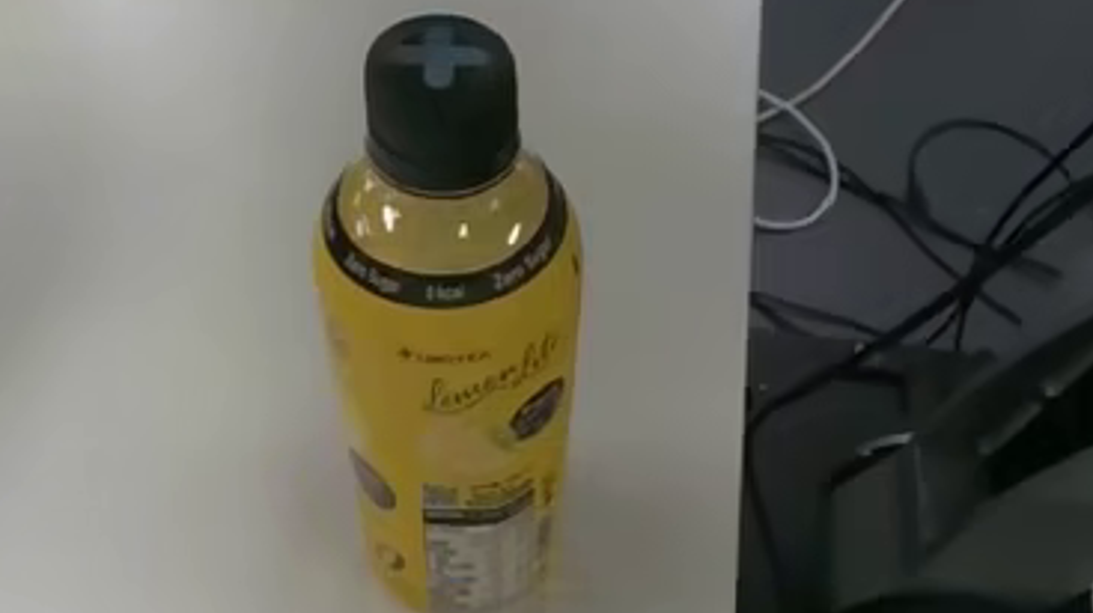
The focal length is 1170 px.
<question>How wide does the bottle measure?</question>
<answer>~59 mm</answer>
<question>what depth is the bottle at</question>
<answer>~251 mm</answer>
